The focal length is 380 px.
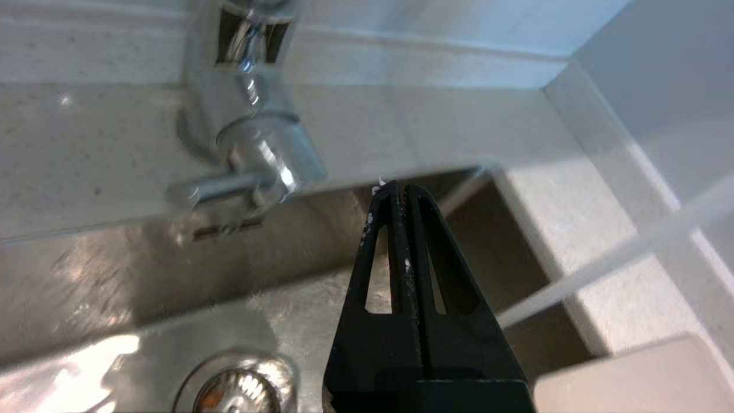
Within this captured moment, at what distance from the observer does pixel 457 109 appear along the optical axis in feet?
1.24

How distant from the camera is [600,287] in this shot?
33.6cm

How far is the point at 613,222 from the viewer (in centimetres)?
39.9

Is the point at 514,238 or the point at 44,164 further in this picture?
the point at 514,238

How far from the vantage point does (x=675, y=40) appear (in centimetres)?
36.6

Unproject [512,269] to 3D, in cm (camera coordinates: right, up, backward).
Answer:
(13.9, -6.0, -35.7)

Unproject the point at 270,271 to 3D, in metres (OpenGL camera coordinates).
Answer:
(-0.103, -0.070, -0.410)

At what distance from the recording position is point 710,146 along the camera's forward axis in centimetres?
35.9

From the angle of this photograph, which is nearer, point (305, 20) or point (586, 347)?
point (305, 20)

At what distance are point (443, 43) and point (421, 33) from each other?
0.101 feet

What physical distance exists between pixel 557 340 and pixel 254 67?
31.7 cm

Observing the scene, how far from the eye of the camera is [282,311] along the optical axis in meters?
0.43

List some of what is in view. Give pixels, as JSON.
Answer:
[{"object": "thin side lever", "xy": [217, 187]}]

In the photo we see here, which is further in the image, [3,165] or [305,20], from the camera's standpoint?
[305,20]

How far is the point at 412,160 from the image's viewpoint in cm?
32.2

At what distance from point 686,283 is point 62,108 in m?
0.55

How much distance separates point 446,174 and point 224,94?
0.735 feet

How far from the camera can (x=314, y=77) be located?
298 millimetres
